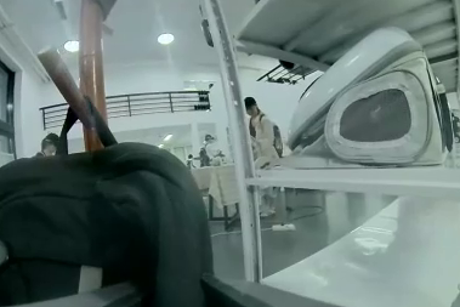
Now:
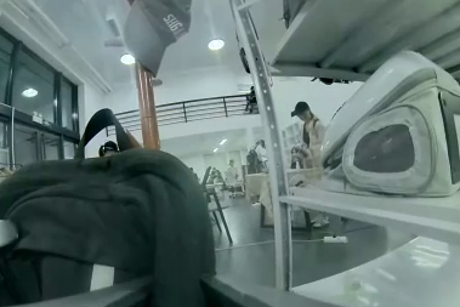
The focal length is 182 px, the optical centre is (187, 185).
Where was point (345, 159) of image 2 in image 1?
[329, 130]
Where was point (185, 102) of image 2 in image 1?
[129, 95]
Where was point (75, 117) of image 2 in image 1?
[10, 108]
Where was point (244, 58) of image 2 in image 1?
[207, 30]
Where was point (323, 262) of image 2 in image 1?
[276, 250]
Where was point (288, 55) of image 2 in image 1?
[254, 31]
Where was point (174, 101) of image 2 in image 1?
[118, 93]
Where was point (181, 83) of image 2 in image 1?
[126, 76]
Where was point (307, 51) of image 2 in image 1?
[274, 31]
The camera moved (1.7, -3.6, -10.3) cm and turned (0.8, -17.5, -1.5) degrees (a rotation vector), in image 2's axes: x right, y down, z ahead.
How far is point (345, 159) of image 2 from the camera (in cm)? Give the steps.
In image 1: (329, 130)
Lens distortion: too large to triangulate
Estimated depth ≈ 29.1 cm
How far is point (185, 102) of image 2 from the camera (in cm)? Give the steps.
In image 1: (129, 95)
Lens distortion: too large to triangulate
Estimated depth ≈ 560.0 cm
